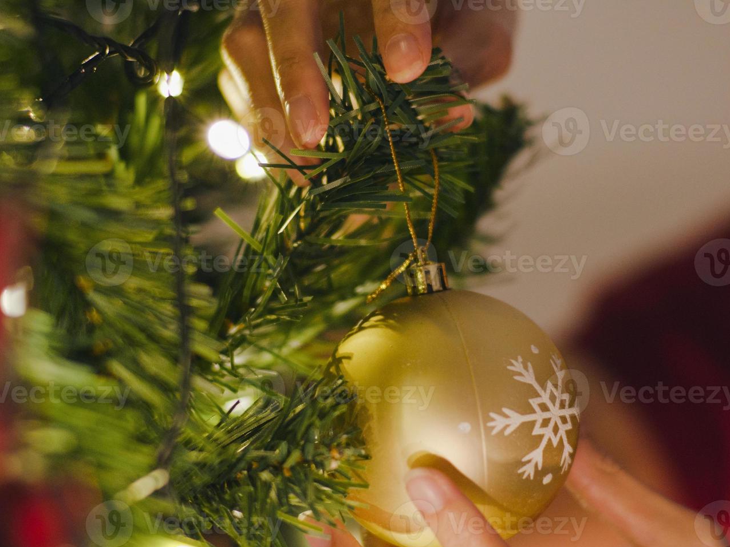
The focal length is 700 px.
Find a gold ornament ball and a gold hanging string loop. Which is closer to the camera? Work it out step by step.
Gold ornament ball: pixel (458, 409), depth: about 15.7 cm
Gold hanging string loop: pixel (417, 251), depth: about 18.2 cm
Comparison: 15.7 < 18.2
Closer to the camera: gold ornament ball
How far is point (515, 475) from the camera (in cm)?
16.3
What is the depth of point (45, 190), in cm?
13.0
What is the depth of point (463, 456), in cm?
15.9
